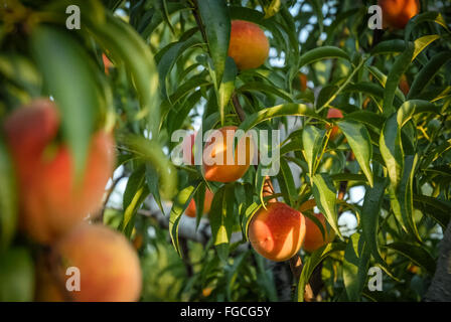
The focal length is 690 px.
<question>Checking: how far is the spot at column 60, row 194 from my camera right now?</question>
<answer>approx. 42.7 centimetres</answer>
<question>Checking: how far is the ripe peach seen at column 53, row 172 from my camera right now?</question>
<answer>approx. 42.3 centimetres</answer>
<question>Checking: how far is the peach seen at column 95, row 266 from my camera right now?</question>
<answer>approx. 45.8 centimetres</answer>
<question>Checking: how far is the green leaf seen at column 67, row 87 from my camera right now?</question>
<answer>approx. 40.0 centimetres</answer>
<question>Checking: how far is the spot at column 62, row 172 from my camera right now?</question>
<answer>approx. 42.5 centimetres</answer>
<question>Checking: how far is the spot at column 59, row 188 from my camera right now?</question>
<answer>approx. 42.6 centimetres</answer>
